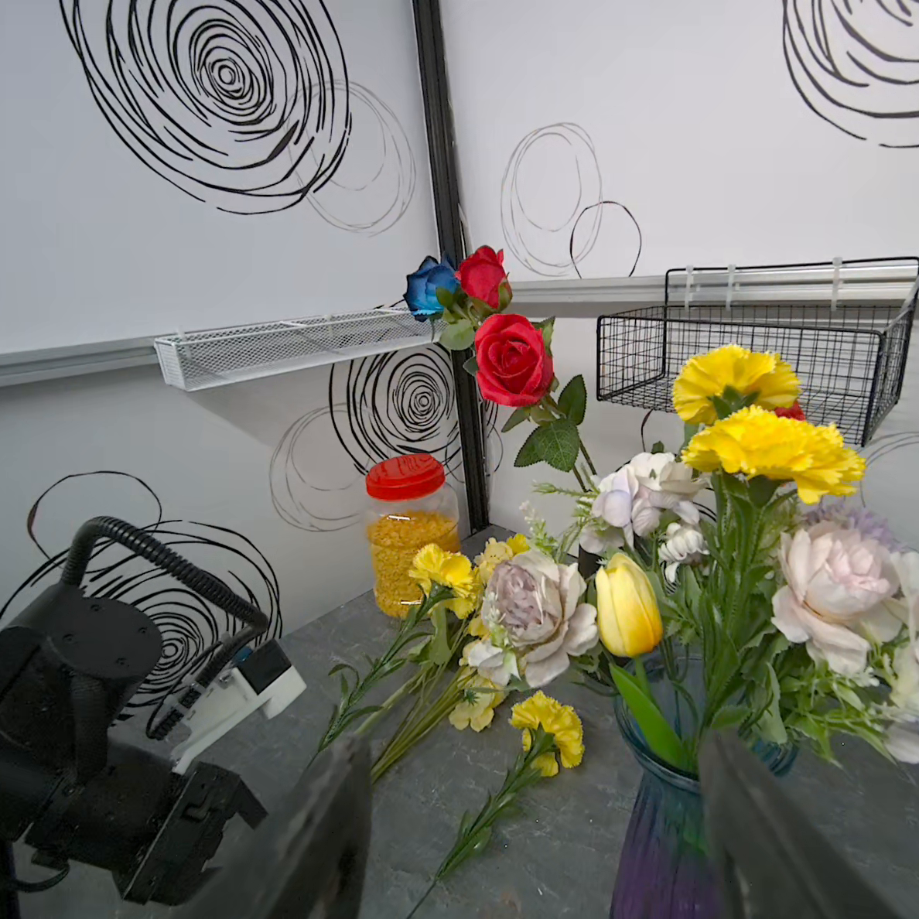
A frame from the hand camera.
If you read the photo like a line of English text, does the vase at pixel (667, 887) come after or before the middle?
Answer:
After
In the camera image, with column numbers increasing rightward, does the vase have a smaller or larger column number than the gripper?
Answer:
Larger
